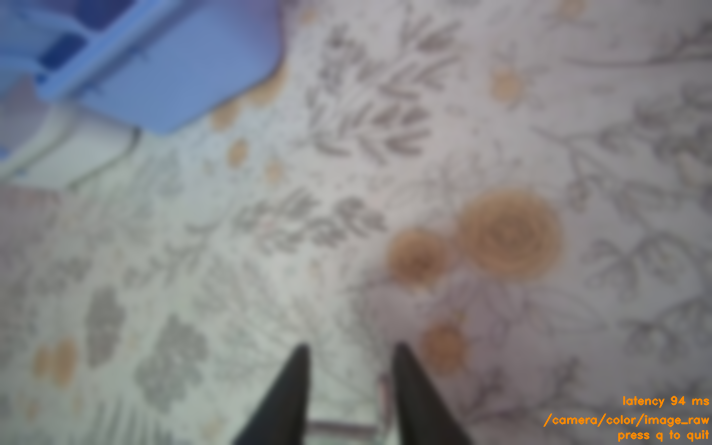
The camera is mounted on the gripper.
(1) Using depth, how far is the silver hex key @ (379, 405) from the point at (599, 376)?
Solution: ~8.7 cm
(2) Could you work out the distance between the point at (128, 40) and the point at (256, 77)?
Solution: ~6.8 cm
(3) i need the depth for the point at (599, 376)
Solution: ~9.1 cm
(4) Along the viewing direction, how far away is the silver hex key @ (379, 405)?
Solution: ~11.8 cm
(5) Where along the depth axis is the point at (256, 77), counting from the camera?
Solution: ~17.7 cm
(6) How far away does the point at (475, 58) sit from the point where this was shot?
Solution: ~12.9 cm
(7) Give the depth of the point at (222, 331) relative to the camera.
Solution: ~16.0 cm
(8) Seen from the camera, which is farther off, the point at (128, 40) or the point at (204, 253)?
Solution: the point at (204, 253)
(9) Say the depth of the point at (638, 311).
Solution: ~9.1 cm
